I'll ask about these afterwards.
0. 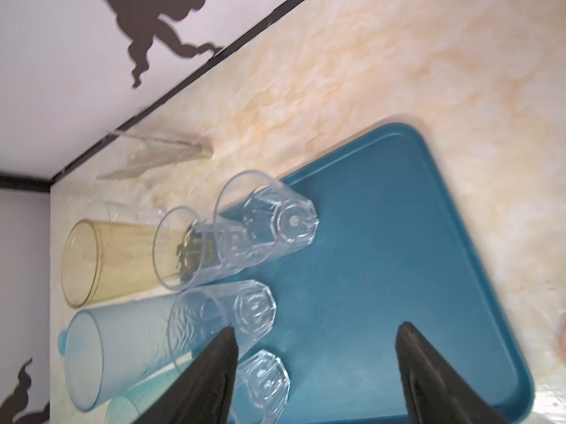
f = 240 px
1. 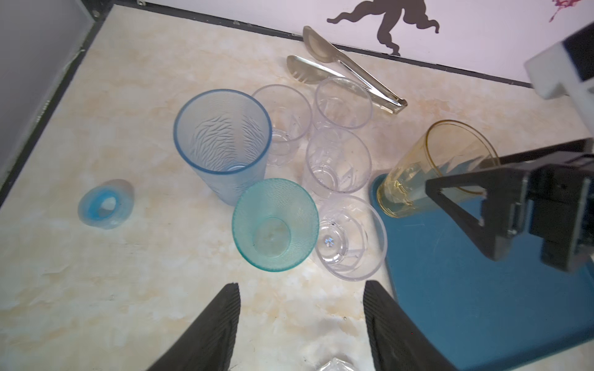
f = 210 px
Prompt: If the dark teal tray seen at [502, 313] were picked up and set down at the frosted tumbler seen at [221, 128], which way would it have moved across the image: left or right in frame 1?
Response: left

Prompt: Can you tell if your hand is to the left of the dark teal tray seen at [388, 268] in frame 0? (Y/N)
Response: Y

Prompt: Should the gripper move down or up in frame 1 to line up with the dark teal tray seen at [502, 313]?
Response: down

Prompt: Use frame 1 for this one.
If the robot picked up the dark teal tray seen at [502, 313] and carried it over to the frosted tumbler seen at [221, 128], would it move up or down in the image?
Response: up

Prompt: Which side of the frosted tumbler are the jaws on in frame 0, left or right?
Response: right

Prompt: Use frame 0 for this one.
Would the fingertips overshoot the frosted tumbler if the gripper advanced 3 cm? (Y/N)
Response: N

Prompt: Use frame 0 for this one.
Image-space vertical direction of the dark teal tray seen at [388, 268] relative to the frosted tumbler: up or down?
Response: up

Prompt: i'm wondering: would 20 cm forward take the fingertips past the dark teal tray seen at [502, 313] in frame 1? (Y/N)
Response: Y

